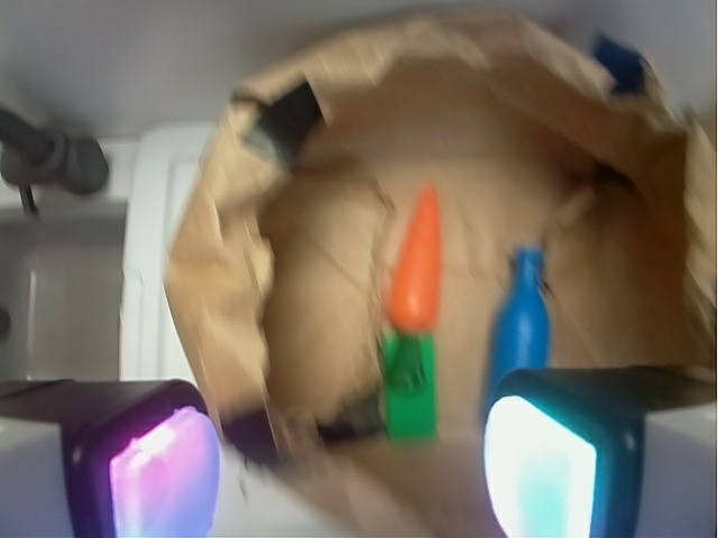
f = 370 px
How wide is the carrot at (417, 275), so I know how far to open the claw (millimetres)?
25 mm
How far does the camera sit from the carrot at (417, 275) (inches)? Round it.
9 in
